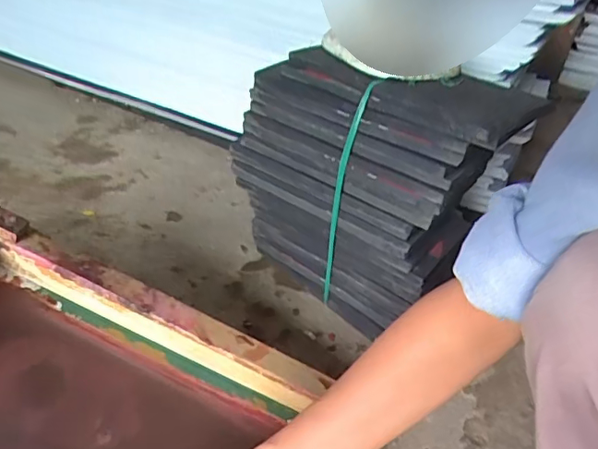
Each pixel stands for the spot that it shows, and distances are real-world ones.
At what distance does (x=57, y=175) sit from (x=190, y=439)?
659 mm

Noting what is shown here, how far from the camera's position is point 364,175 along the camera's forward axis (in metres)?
0.620

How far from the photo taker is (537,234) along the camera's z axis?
0.304m

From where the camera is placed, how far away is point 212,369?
57.8cm

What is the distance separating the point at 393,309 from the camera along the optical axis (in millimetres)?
689

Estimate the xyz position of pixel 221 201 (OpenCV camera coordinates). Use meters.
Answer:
(-0.146, -0.042, 0.978)

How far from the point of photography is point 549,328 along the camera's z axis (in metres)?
0.265

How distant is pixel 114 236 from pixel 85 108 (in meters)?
0.543

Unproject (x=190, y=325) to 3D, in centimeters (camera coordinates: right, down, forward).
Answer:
(-11.6, 10.8, 55.8)

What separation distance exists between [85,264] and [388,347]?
1.110ft

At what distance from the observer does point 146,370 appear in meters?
0.538

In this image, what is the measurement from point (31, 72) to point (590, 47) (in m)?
1.756

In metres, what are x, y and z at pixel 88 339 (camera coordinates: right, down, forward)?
(-0.213, 0.116, 0.528)

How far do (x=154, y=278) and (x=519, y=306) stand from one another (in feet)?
1.901

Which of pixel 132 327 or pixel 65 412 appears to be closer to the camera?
pixel 65 412

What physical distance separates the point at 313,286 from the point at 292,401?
0.222m

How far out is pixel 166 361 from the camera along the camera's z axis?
1.820ft

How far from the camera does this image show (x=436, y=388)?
0.369m

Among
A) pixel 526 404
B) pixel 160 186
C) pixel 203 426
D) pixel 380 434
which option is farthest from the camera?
pixel 160 186

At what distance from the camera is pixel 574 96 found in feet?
5.930

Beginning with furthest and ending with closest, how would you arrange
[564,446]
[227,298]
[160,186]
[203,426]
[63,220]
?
[160,186], [63,220], [227,298], [203,426], [564,446]

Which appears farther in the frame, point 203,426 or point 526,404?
point 526,404

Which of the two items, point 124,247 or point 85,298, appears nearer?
point 85,298
